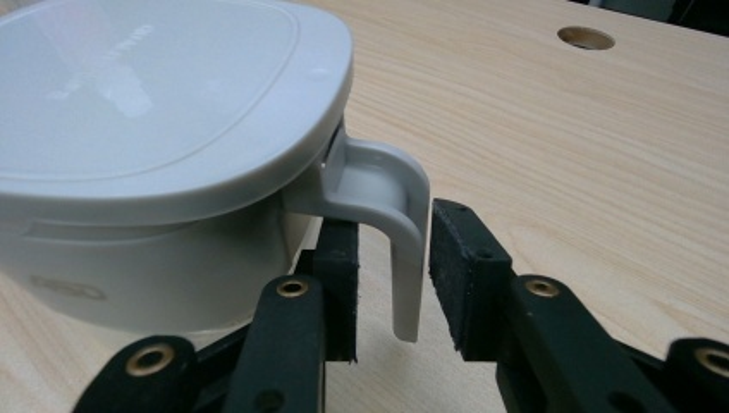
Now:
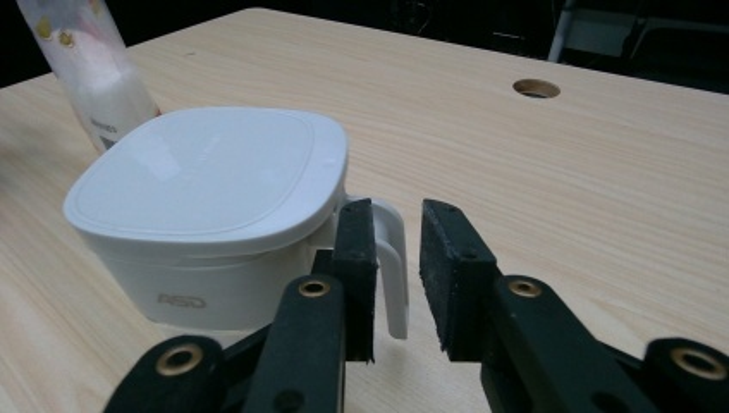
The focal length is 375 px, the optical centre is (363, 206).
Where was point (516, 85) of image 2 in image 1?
[561, 33]
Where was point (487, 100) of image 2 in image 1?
[526, 48]
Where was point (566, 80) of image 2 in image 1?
[622, 30]
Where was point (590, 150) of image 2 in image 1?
[650, 114]
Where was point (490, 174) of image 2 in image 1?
[528, 135]
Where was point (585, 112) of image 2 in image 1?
[644, 69]
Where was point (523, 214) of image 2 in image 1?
[567, 186]
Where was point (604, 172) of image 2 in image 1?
[667, 142]
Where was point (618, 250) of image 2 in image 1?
[686, 239]
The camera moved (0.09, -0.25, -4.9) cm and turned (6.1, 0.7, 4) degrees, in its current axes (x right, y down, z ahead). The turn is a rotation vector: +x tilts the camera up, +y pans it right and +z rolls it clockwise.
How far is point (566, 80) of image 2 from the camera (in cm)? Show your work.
Match in image 1: (622, 30)
Lens distortion: small
Corrected for the turn = (622, 30) rotated by (-6.1, -0.7, -4) degrees = (593, 61)
Parallax in x = 593 - 566 = 27 px
Pixels from centre = 593 - 363 = 230 px
Depth = (focal length * move right - pixels from centre * move ahead) / parallax = (375 * 0.09 - 230 * (-4.9)) / 27 = (33.75 - (-1127)) / 27 = 1160.75 / 27 = 43.0 cm
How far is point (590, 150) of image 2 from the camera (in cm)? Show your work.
Match in image 1: (650, 114)
Lens distortion: small
Corrected for the turn = (650, 114) rotated by (-6.1, -0.7, -4) degrees = (631, 137)
Parallax in x = 631 - 590 = 41 px
Pixels from centre = 631 - 363 = 268 px
Depth = (focal length * move right - pixels from centre * move ahead) / parallax = (375 * 0.09 - 268 * (-4.9)) / 41 = (33.75 - (-1313.2)) / 41 = 1346.95 / 41 = 32.9 cm
